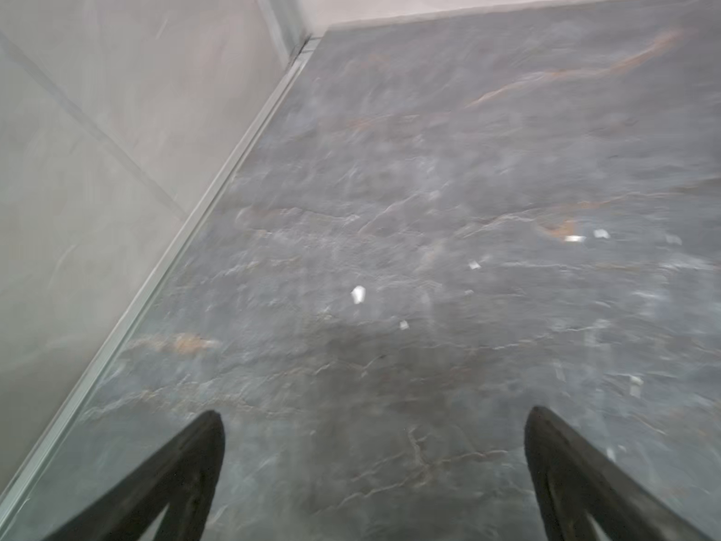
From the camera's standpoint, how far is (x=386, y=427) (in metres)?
0.155

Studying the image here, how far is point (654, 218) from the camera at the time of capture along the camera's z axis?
170mm

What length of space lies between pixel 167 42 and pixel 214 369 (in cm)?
28.9

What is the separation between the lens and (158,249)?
316 millimetres

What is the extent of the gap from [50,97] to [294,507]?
0.306m

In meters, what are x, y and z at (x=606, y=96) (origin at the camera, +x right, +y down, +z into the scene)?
(0.190, -0.126, 0.225)

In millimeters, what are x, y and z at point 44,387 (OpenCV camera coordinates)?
(-244, 84, 254)

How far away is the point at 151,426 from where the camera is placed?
0.188 metres

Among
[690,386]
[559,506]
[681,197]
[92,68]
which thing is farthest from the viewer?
[92,68]

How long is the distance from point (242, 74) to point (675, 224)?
42.2 cm

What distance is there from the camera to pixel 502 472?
0.135 meters

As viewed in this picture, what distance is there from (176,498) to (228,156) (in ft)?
1.155

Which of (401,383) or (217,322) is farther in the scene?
(217,322)

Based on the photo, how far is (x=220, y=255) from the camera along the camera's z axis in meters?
0.243

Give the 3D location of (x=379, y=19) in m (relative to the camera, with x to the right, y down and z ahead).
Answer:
(0.025, -0.291, 0.373)

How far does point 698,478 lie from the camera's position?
117 mm

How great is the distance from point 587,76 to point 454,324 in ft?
0.767

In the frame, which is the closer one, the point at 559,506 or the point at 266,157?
the point at 559,506

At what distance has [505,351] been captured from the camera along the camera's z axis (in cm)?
15.7

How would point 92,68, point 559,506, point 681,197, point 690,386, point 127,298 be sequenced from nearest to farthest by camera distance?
point 559,506 < point 690,386 < point 681,197 < point 92,68 < point 127,298

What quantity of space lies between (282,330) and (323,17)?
39.7 centimetres

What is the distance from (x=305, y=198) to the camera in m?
0.251
